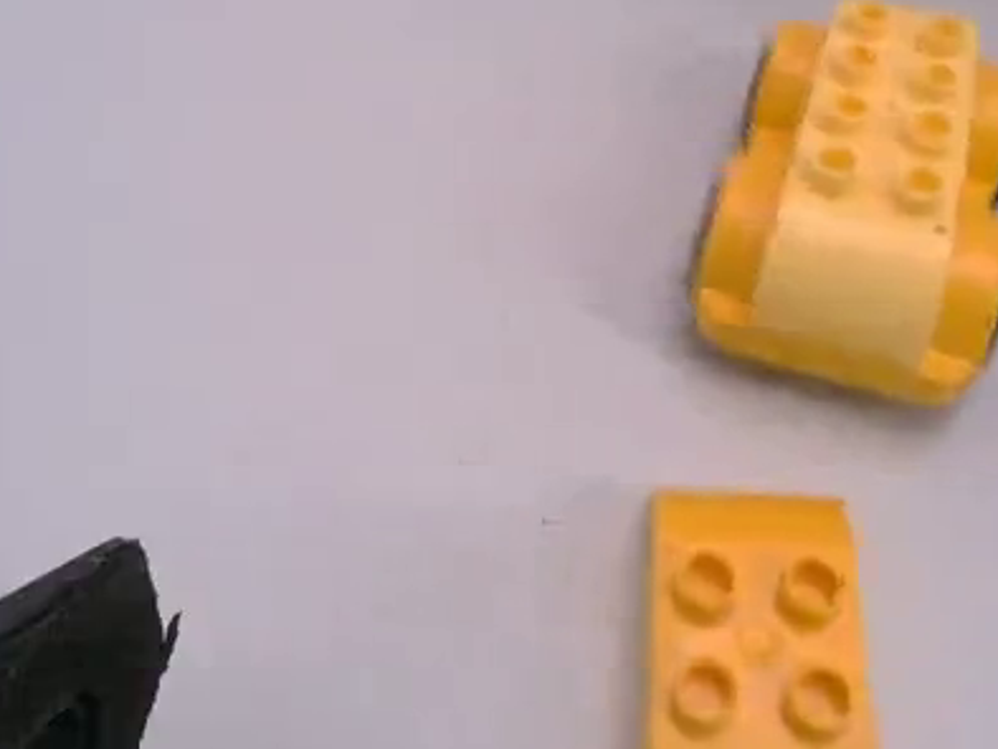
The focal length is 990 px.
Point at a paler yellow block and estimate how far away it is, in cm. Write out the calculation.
Position in the image: (763, 742)
Edges: (649, 660), (865, 660)
Span in pixels = 865 - 649 = 216 px
Physical span ~ 3.1 cm
Depth = focal length * physical span / span in pixels = 990 * 3.1 / 216 = 14.2 cm
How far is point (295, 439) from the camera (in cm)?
18.5
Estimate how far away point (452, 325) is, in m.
0.20
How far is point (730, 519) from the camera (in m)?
0.16
